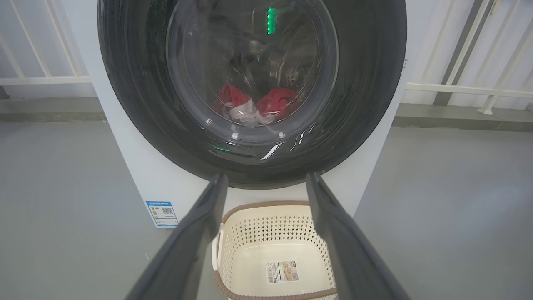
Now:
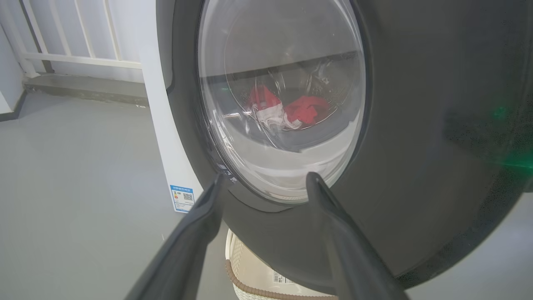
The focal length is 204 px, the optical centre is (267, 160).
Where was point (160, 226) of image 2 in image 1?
[142, 245]
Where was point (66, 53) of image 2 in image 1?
[18, 75]
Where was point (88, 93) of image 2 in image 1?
[49, 115]
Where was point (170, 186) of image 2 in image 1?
[146, 202]
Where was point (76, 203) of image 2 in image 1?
[48, 235]
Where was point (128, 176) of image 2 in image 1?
[101, 198]
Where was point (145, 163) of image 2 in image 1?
[119, 181]
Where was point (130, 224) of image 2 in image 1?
[109, 248]
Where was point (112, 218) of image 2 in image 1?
[89, 245]
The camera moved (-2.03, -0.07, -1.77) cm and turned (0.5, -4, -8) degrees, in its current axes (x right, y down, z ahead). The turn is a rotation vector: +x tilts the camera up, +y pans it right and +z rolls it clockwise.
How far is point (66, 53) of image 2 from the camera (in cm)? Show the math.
In image 1: (18, 75)
Lens distortion: too large to triangulate
Depth by eye: about 113.2 cm
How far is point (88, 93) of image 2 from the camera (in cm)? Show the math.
In image 1: (49, 115)
Lens distortion: too large to triangulate
Depth by eye: about 109.5 cm
